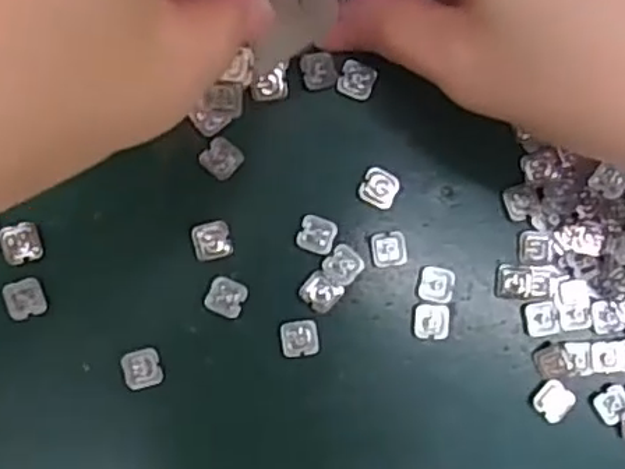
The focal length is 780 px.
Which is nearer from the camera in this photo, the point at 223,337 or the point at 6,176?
the point at 6,176

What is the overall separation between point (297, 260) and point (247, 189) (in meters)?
0.025

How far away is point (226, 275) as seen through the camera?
0.731 feet

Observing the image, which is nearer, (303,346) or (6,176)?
(6,176)

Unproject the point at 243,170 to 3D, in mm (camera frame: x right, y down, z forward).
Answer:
(-20, -18, 224)

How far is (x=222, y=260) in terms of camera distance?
22.3 centimetres

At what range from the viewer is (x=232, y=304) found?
8.74 inches

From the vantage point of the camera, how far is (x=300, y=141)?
8.87 inches

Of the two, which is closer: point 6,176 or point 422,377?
point 6,176

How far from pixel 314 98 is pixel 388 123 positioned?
2.3 cm

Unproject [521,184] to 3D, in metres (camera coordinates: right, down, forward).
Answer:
(0.062, -0.015, 0.233)

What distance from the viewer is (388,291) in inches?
8.96

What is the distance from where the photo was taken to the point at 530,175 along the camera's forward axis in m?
0.232

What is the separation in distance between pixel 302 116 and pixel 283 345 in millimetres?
66

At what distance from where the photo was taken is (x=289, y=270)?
0.737 ft

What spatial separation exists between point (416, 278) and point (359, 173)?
0.035m

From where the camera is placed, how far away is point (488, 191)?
0.233 metres

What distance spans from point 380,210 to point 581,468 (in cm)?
9.8

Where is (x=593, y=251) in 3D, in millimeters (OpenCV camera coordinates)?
(83, 5, 231)

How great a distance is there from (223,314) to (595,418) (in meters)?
0.115

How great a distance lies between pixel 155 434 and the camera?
22.2cm
